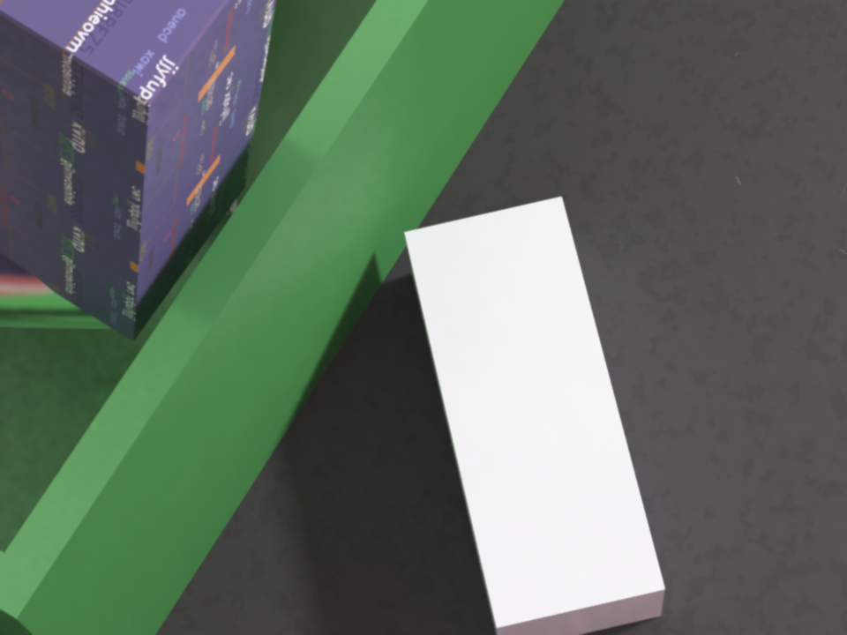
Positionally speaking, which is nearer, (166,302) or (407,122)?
(407,122)

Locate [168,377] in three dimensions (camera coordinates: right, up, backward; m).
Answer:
(-0.068, -0.016, -0.591)

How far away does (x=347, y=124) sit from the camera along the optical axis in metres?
0.616

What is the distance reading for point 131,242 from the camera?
0.573 metres

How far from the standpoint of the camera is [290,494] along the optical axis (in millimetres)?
703

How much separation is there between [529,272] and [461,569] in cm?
9.5

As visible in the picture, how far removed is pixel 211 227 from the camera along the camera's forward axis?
64.7 centimetres

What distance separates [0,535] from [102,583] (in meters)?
0.093

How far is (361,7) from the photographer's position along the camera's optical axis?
75.9 centimetres

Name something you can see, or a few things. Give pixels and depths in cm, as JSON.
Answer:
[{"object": "block", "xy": [534, 423], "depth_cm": 67.0}]

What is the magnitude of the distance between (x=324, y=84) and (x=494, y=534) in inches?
5.66

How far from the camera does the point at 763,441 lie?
0.699m

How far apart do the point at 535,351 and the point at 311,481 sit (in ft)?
0.280

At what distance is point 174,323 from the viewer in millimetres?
597

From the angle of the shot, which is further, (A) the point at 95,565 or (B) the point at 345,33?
(B) the point at 345,33

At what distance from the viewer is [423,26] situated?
2.078 feet

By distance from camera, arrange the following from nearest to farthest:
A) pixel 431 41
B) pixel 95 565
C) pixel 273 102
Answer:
pixel 95 565, pixel 431 41, pixel 273 102

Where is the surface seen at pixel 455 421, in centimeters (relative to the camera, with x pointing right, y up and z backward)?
(1.0, -3.1, -67.2)
